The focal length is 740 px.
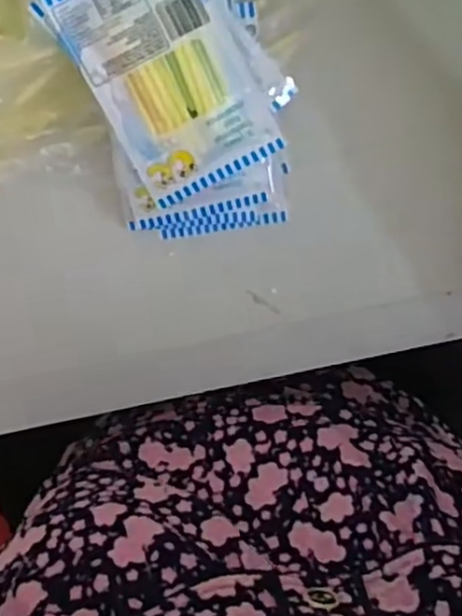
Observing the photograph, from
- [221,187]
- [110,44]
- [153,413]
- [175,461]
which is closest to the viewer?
[110,44]

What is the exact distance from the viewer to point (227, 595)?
289 mm

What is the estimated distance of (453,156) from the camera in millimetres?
366

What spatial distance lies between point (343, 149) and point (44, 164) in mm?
147

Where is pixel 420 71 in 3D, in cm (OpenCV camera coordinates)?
(9.4, -11.7, 36.0)

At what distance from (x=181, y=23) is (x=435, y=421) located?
0.881ft

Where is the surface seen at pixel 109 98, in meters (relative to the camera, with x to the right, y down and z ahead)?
(-0.053, -0.092, 0.324)

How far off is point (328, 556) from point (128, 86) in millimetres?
224

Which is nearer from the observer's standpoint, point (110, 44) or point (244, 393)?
point (110, 44)

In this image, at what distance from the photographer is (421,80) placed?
0.361 meters

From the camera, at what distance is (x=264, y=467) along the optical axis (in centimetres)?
37.3

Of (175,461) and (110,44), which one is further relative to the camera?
(175,461)

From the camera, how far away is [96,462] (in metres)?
0.408

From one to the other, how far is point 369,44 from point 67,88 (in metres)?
0.148

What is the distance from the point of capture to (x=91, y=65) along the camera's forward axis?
1.043 feet

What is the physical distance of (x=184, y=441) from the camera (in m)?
0.397

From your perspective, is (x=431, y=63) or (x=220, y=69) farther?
(x=431, y=63)

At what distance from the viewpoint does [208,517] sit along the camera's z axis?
0.340m

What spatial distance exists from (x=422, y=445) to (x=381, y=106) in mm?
170

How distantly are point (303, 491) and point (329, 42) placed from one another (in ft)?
0.722

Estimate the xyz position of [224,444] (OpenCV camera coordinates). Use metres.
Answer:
(-0.003, 0.071, 0.388)

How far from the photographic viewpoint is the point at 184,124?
0.328m

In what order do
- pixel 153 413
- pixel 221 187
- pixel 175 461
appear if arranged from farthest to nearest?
1. pixel 153 413
2. pixel 175 461
3. pixel 221 187
